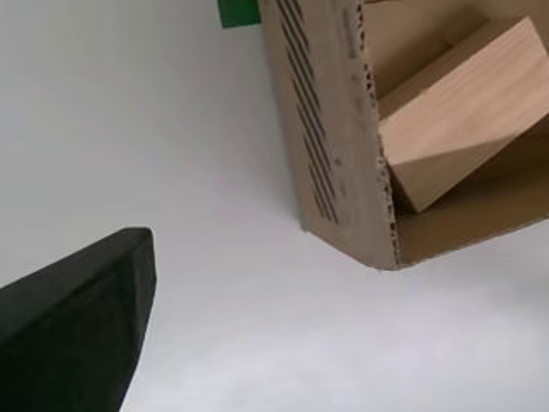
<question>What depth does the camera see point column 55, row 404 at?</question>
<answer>8.2 cm</answer>
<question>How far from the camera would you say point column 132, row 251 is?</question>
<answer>9.9 cm</answer>
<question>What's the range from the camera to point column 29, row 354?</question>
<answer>7.6 cm</answer>
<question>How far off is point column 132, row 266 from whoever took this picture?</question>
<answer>9.9 cm</answer>
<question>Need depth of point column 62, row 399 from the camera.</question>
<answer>8.3 cm</answer>
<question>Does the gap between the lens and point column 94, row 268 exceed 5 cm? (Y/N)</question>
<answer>Y</answer>
